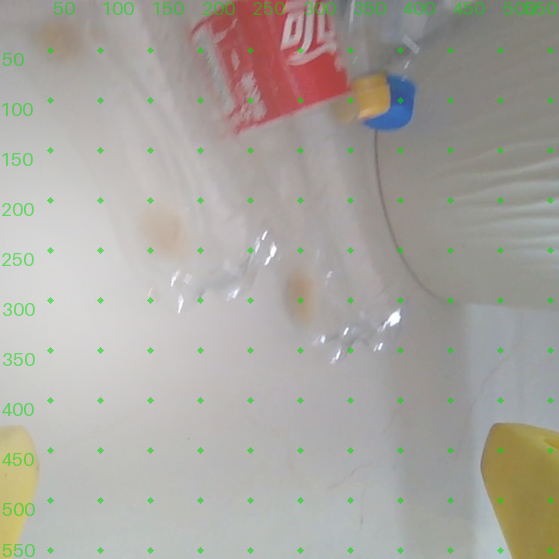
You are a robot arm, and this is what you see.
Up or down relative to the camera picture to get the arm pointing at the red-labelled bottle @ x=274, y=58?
up

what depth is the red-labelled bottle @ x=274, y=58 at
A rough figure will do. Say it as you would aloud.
seventeen centimetres

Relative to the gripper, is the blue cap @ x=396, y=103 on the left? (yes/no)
no

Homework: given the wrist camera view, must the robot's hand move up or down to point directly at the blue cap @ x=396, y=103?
up

